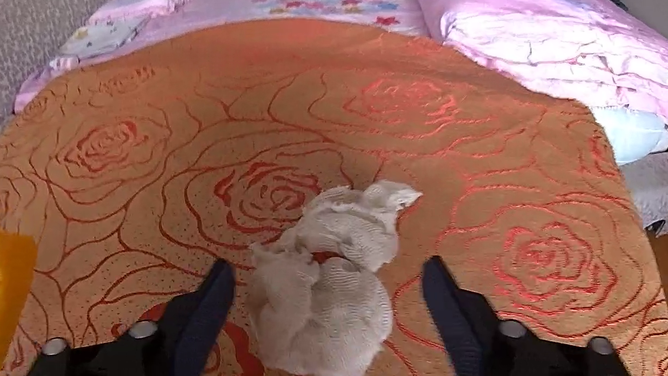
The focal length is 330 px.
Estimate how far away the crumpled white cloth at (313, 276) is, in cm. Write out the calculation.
True span ≈ 4.9 cm
Opposite edges: (252, 263), (388, 293)
Apparent span = √((388 − 252)² + (293 − 263)²) = 139 px
Distance from the camera = focal length × true span ÷ apparent span = 330 × 4.9 ÷ 139 = 11.6 cm
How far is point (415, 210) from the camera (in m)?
0.168
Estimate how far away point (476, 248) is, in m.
0.151
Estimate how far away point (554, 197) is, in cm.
16.9
